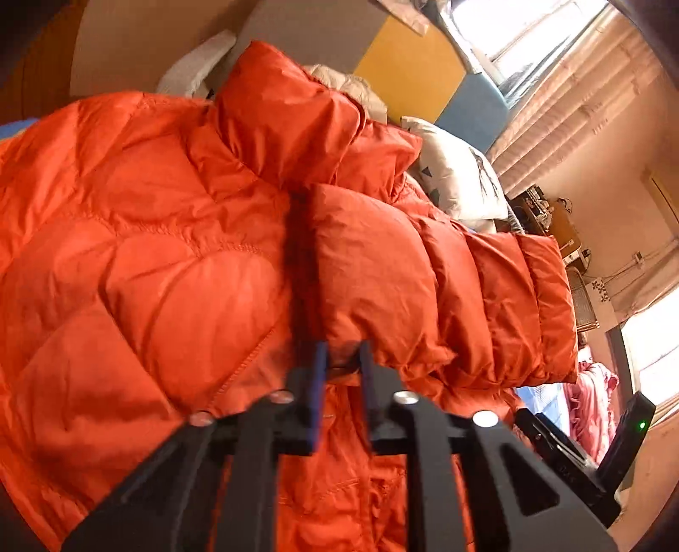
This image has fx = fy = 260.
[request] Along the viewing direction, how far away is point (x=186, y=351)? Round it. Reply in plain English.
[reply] Close to 10 cm.
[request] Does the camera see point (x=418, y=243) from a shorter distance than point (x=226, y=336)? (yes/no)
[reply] no
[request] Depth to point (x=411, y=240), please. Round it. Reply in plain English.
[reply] Approximately 16 cm.
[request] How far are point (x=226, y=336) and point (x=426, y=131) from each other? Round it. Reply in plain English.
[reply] Best guess: 73 cm.
